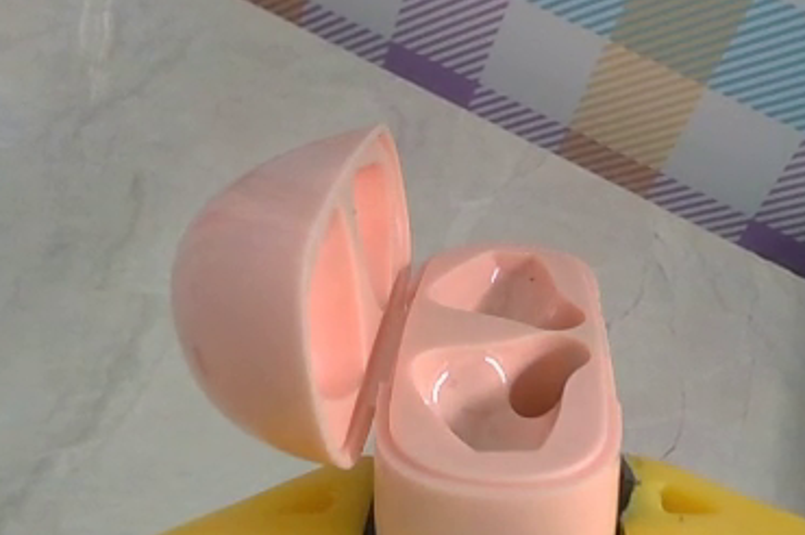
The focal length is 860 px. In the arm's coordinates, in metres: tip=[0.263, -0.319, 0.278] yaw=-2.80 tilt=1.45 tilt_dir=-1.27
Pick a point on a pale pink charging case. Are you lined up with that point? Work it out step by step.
Pale pink charging case: at (499, 499)
Going straight down, the gripper lands at: (497, 508)
Gap right in the picture ≈ -0.009 m
Gap up in the picture ≈ -0.019 m
Picture right, in the arm's axes = (cos(yaw), sin(yaw)) = (cos(-2.80), sin(-2.80)) = (-0.942, -0.335)
Picture up, in the arm's axes = (-sin(yaw), cos(yaw)) = (0.335, -0.942)
Move = gap right × picture right + gap up × picture up = -0.009 × (-0.942, -0.335) + (-0.019) × (0.335, -0.942) = (0.002, 0.021) m
Goal = tip + move = (0.263, -0.319) + (0.002, 0.021) = (0.265, -0.298) m
Length of the move = √(0.002² + 0.021²) = 0.021 m
Lined up (within 0.02 m)? 0.021 ≥ 0.02, so no
